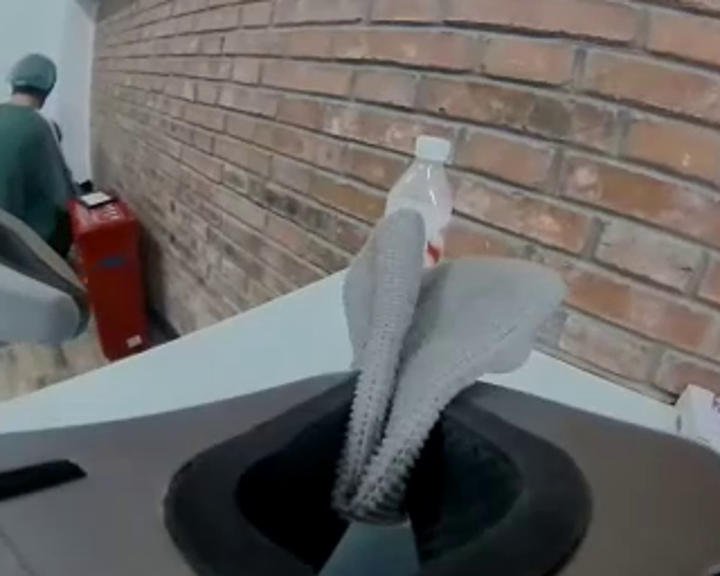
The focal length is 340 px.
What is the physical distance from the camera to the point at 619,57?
0.234 metres

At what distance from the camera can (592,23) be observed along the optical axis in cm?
23.5

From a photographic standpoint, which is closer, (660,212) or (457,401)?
(457,401)

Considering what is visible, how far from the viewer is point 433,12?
1.093 feet

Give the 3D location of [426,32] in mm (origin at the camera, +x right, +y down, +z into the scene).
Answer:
(83, -324, 349)

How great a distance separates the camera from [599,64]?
24.9 centimetres

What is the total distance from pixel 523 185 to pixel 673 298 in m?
0.212

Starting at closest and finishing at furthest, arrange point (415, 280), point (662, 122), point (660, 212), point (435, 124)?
point (415, 280) → point (662, 122) → point (660, 212) → point (435, 124)

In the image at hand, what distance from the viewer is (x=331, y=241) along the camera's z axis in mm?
572

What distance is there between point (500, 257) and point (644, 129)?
0.718 ft

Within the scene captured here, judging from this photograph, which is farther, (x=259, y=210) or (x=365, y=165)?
(x=259, y=210)

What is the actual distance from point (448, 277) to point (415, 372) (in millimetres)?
38

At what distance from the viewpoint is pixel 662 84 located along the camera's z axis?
220 millimetres

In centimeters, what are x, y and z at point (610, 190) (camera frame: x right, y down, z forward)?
(26.4, -9.1, 29.2)

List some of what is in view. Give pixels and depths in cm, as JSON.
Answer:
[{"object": "grey textured cloth", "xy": [424, 316], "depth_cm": 11.2}]

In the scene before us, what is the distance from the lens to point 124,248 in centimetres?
105.8

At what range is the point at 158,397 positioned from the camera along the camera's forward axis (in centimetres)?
27.8

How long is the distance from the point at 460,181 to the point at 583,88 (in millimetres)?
182
